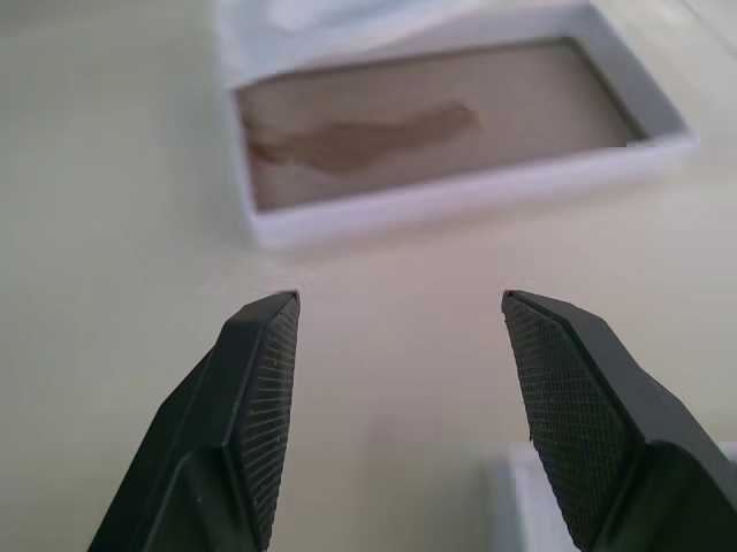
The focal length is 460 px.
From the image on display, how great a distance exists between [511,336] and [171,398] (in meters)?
0.07

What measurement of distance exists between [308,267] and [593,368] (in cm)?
11.4

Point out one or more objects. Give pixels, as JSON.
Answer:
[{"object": "box", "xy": [461, 190]}]

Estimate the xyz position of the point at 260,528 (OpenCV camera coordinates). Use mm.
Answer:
(-15, 38, 67)

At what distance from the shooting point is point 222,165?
0.618 ft

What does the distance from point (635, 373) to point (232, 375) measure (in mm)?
58

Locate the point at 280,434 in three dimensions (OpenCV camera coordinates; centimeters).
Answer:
(-1.4, 2.7, 7.8)

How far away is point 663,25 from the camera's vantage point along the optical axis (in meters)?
0.25

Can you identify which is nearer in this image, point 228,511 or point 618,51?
point 228,511

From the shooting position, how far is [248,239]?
17.1 cm

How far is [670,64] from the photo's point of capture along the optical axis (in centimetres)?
23.5

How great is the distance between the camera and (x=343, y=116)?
0.20m

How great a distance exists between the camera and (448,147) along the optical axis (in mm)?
197

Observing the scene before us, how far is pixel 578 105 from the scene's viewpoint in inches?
8.50

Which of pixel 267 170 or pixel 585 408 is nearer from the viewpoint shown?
pixel 585 408

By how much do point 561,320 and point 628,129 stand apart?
0.18 metres

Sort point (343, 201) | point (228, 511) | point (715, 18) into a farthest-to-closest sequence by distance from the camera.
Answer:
point (715, 18)
point (343, 201)
point (228, 511)

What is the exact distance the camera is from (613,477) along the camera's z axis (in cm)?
6.0
